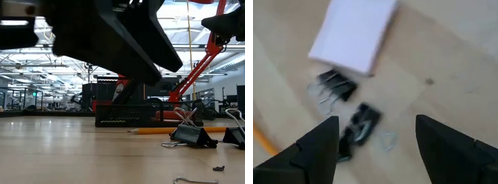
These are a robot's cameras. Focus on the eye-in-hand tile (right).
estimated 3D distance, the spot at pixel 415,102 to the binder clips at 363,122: 1.8 in
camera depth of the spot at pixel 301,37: 9.0 in
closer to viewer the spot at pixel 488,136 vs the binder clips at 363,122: the spot at pixel 488,136
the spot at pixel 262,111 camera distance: 8.7 in
